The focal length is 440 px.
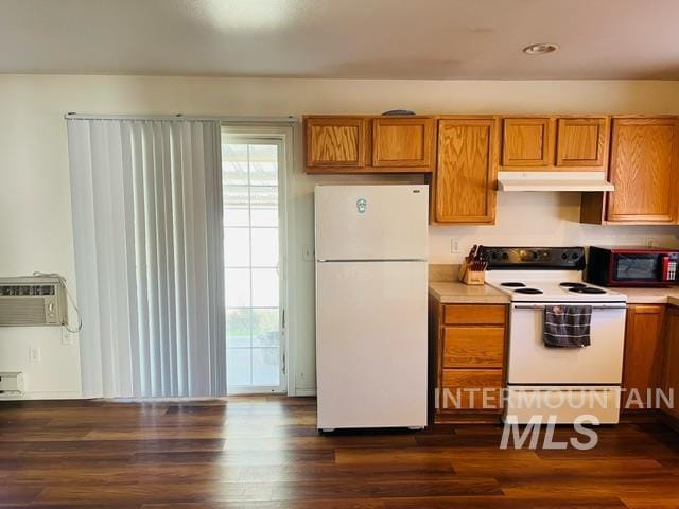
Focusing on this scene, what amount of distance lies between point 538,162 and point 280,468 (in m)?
2.57

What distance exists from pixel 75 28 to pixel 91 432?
2432 mm

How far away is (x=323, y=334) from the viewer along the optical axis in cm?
278

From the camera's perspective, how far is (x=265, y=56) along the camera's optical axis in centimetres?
277

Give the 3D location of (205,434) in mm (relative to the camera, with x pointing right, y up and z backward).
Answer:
(-870, -1166, -2867)

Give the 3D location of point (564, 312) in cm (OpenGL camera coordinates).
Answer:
(141, -36, -277)

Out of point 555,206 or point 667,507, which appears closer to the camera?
point 667,507

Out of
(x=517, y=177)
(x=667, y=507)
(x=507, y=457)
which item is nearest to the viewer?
(x=667, y=507)

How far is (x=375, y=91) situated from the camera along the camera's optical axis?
3.28 m

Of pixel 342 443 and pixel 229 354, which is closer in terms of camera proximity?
pixel 342 443

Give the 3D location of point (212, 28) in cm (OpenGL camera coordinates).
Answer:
(-66, 119, -232)

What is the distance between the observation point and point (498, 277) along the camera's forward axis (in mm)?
3371

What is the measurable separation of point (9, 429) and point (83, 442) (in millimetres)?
607

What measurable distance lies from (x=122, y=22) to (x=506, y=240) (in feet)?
9.37

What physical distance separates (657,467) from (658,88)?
2649 millimetres

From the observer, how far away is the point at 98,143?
123 inches

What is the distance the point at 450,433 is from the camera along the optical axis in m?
2.87

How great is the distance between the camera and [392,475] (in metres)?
2.42

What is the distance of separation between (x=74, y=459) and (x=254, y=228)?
1840 mm

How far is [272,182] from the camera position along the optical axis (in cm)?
336

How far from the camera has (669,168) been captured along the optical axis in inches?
121

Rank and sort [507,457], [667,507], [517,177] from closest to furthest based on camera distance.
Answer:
[667,507]
[507,457]
[517,177]

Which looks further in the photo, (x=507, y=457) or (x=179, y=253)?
(x=179, y=253)
